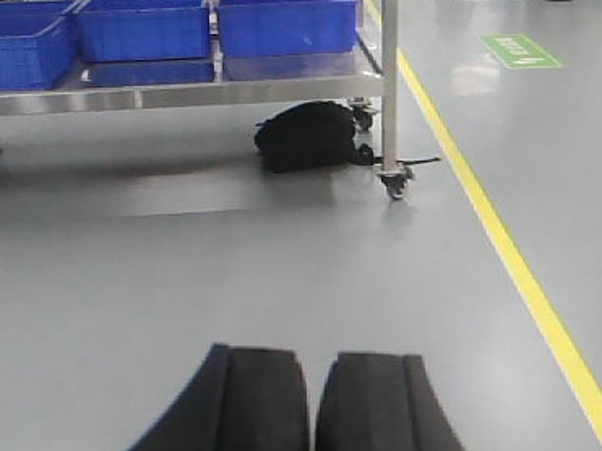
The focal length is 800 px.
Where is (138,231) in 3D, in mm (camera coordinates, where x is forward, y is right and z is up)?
(2266, -457, -17)

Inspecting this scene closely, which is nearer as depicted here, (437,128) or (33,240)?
(33,240)

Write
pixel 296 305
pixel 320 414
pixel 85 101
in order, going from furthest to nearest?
pixel 85 101 > pixel 296 305 > pixel 320 414

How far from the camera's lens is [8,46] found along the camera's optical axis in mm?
2188

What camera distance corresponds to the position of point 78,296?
1.956 metres

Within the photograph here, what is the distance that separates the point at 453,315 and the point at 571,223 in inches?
24.23

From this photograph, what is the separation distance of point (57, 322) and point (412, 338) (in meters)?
0.813

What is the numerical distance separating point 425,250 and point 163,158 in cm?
107.3

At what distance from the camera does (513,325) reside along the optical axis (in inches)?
70.87

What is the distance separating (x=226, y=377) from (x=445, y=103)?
126.98 inches

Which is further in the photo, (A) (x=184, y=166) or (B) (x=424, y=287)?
(A) (x=184, y=166)

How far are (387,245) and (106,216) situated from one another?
2.746ft

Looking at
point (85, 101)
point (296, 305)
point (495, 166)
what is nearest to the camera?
point (296, 305)

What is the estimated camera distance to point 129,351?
174.1cm

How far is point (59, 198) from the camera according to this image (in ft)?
8.147

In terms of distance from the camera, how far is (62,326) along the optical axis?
72.29 inches

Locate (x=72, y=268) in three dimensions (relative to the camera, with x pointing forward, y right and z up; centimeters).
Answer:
(207.7, -59.1, -11.2)

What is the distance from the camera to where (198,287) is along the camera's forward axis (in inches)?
77.68

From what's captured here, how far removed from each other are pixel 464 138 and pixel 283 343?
4.576 ft

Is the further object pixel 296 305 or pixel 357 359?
pixel 296 305

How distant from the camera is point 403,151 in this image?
9.107ft

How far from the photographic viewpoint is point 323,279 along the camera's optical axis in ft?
6.528

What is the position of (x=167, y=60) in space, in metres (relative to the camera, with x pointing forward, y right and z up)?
(2.509, -0.414, 0.515)
